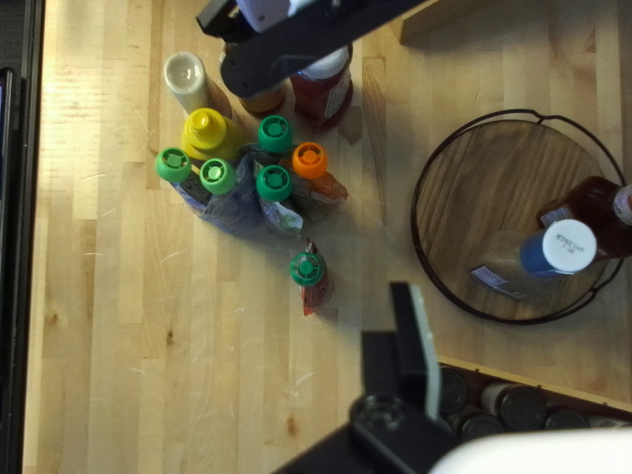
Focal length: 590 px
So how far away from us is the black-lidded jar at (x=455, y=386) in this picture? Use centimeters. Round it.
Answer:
about 59 centimeters
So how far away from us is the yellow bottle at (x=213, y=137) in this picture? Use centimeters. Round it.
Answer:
about 55 centimeters
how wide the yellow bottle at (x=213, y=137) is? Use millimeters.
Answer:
about 59 millimeters
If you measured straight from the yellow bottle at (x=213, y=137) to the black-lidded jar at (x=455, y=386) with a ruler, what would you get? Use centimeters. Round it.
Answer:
about 34 centimeters
